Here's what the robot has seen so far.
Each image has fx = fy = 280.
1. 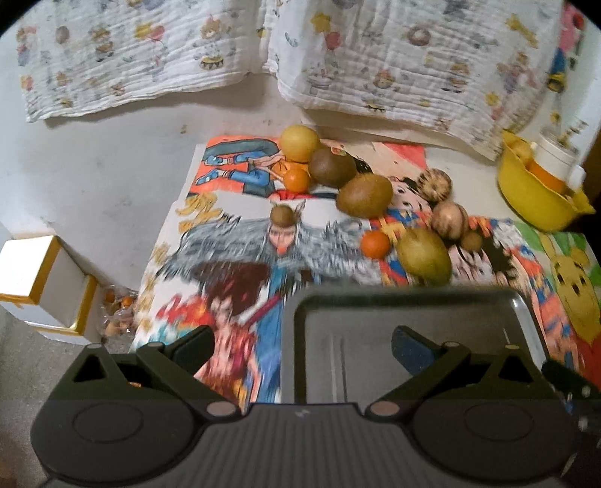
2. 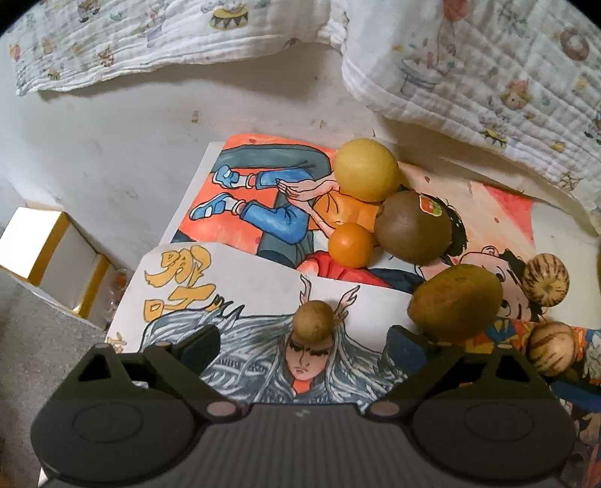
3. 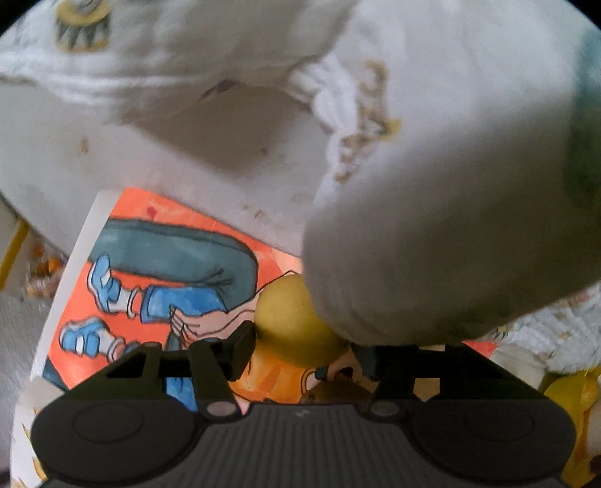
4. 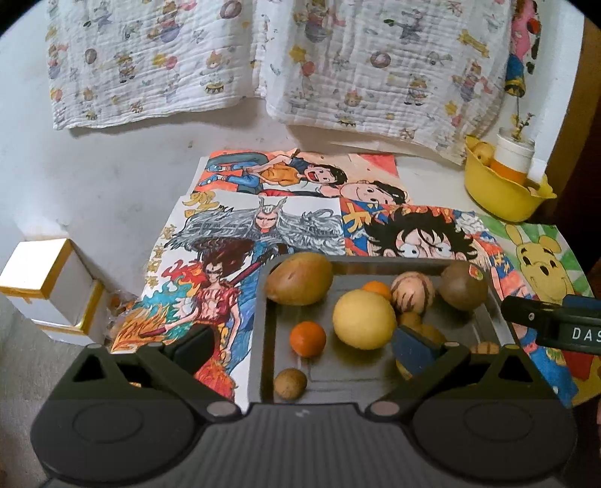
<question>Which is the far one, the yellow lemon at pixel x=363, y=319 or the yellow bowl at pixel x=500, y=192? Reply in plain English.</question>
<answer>It's the yellow bowl.</answer>
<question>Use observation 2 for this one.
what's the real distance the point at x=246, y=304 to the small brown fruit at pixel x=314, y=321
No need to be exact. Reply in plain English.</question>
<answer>About 2 inches apart.</answer>
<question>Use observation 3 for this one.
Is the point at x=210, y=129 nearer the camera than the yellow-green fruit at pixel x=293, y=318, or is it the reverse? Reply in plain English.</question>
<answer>The point at x=210, y=129 is nearer the lens.</answer>
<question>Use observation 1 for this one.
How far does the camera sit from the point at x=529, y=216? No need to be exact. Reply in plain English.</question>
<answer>Maybe 14 inches.</answer>
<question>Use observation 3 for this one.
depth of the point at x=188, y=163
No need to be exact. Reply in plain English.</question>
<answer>Around 6 inches.</answer>
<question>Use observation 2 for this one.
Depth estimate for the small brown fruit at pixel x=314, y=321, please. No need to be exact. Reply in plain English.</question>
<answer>Close to 7 inches.</answer>
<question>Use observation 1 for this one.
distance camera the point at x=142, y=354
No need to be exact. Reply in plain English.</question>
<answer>Its depth is about 3 inches.</answer>
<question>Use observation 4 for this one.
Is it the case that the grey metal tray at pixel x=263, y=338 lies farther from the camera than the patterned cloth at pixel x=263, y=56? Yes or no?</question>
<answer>No</answer>
